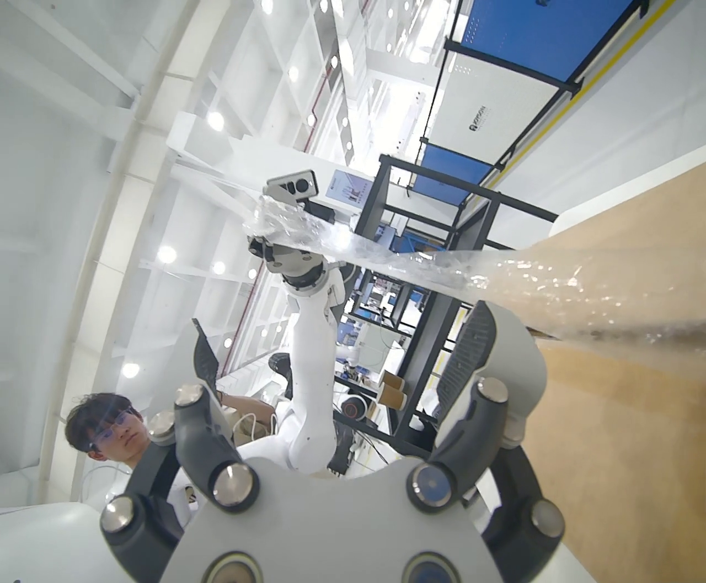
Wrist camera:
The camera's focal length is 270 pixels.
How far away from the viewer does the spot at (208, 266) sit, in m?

About 4.60m from the camera.

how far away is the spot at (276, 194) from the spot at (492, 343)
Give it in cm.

Looks like 34cm.

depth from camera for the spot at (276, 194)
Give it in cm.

Close to 36cm.

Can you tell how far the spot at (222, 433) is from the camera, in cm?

About 7cm.

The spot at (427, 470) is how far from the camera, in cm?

The spot at (427, 470) sits about 6cm away.

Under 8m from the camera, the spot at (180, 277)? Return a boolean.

True

